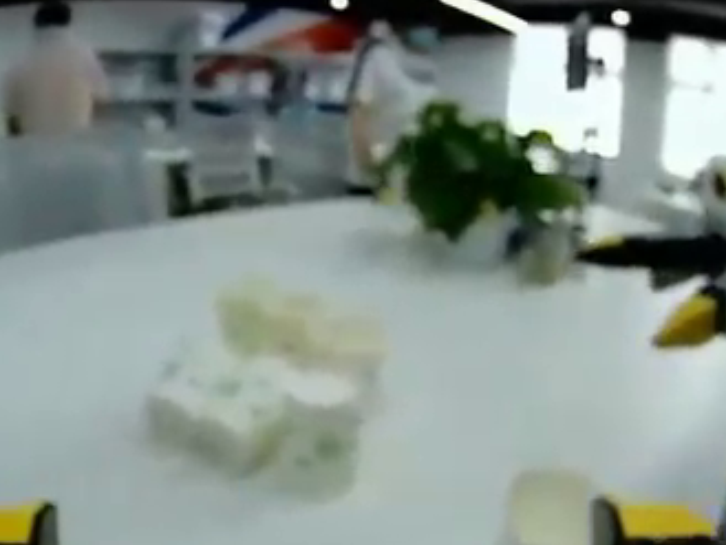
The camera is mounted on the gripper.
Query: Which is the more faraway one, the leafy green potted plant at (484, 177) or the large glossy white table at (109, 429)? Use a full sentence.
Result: Of the leafy green potted plant at (484, 177) and the large glossy white table at (109, 429), the camera is farther from the leafy green potted plant.
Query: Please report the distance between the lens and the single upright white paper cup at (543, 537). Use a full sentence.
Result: The estimated depth of the single upright white paper cup at (543, 537) from the camera is 19.9 centimetres.
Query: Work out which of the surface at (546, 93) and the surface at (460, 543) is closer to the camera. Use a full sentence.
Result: Of the two, the surface at (546, 93) and the surface at (460, 543), the one nearest the camera is the surface at (460, 543).
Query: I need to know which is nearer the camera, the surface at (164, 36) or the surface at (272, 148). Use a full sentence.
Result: The surface at (164, 36) and the surface at (272, 148) differ in depth, and the closer of them is the surface at (272, 148).
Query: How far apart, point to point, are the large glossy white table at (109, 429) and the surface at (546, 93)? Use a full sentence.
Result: The vector from the large glossy white table at (109, 429) to the surface at (546, 93) has a length of 623.3 centimetres.
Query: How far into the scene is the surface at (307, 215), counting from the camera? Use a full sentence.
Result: The surface at (307, 215) lies at roughly 121.4 centimetres from the camera.
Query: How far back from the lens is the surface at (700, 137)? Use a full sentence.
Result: In camera coordinates, the surface at (700, 137) has a depth of 414.0 centimetres.
